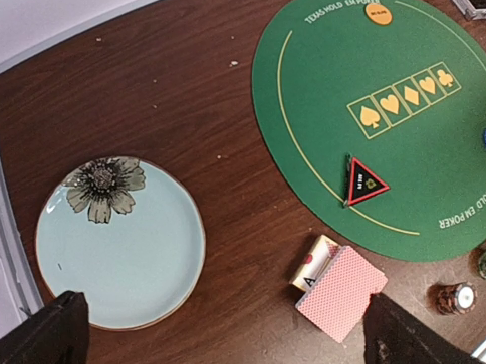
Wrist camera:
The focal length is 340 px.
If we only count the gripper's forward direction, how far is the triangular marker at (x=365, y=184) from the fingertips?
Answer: Roughly 10.7 inches.
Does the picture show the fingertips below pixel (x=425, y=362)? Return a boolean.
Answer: False.
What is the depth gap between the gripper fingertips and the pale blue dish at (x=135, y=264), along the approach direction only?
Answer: Roughly 7.9 inches.
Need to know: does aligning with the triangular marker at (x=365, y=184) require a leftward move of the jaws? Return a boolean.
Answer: False
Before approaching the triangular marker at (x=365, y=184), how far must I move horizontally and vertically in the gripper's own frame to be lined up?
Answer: Right by 6.8 inches, down by 4.8 inches.
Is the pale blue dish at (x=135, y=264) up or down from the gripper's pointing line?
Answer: Down.
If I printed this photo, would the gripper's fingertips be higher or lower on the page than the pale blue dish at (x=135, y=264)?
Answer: Lower.
